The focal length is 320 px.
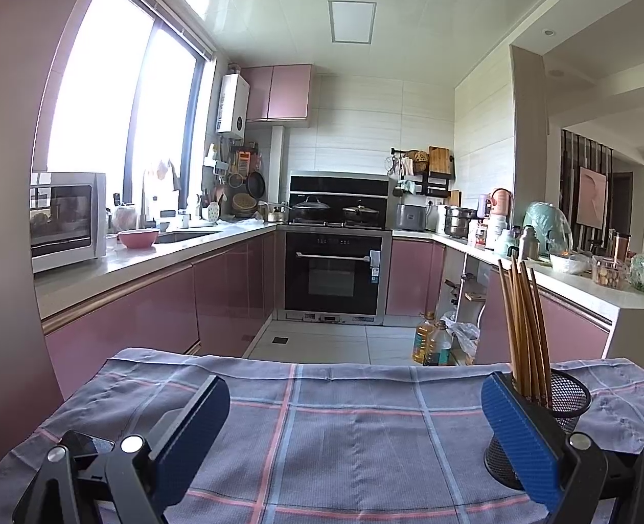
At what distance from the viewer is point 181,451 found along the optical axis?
7.3 cm

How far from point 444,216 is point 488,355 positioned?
1.41m

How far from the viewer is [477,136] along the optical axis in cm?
220.2

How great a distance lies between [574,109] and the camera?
216.6cm

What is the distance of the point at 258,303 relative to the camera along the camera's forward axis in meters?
2.15

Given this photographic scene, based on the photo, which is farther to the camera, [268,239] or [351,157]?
[351,157]

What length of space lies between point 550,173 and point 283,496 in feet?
12.48

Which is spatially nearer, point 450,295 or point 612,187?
point 450,295

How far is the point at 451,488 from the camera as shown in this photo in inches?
8.38

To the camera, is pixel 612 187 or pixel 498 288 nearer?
pixel 498 288

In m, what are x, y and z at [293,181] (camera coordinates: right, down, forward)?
(-0.278, -0.750, 2.889)

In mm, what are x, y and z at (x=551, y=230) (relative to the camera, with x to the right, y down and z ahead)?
(1251, -202, 1394)

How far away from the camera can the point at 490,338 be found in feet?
4.20

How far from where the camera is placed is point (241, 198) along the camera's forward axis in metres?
2.80

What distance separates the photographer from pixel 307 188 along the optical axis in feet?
9.41

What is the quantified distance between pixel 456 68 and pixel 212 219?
2405 millimetres

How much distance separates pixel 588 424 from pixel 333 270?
227.8 cm

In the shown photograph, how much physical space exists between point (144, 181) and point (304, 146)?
5.917 feet

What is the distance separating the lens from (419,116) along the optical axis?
276.6 cm

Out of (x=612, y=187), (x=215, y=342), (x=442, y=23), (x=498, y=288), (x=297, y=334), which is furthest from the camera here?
(x=612, y=187)

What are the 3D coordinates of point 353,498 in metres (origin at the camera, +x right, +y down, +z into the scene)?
(0.022, 0.200, 0.213)

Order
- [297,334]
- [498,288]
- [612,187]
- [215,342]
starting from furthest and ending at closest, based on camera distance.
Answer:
1. [612,187]
2. [297,334]
3. [215,342]
4. [498,288]

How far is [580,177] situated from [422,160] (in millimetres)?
2036
